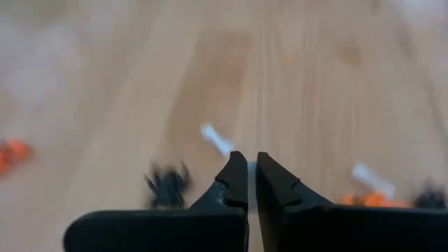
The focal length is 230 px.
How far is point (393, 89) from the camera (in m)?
0.16
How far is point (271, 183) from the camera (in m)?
0.07
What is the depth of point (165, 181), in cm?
13.1
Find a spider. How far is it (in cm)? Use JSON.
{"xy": [170, 185], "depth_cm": 13.0}
